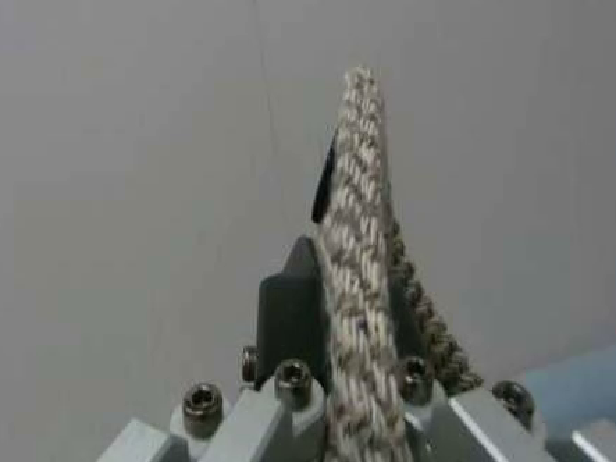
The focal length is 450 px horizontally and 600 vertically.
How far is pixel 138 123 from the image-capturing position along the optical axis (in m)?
0.641

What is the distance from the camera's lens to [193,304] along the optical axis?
655mm

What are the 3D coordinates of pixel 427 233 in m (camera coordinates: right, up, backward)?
(0.193, -0.004, -0.751)

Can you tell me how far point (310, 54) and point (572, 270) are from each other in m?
0.530

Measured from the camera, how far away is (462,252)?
2.503 ft

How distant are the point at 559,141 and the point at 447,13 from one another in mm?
260

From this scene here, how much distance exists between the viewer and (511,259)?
78.2 centimetres

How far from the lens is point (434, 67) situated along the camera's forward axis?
29.91 inches

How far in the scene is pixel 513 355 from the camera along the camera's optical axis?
77.3 cm

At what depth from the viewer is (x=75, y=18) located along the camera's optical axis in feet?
2.039

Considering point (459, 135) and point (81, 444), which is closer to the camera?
point (81, 444)

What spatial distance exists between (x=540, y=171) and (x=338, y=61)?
1.244 feet

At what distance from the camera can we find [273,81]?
0.689 metres

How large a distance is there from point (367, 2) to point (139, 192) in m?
0.417

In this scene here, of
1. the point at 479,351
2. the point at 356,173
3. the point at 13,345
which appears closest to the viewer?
the point at 356,173

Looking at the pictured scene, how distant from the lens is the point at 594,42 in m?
0.834

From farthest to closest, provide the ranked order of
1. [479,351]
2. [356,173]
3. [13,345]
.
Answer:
[479,351], [13,345], [356,173]

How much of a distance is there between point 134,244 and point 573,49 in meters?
0.776

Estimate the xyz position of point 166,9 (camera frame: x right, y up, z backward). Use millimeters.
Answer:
(-207, 240, -653)

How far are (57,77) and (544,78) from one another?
78.0cm

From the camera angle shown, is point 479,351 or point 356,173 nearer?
point 356,173

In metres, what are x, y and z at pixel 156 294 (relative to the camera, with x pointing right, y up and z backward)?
(-0.223, -0.070, -0.641)

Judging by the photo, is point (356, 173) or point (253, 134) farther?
point (253, 134)
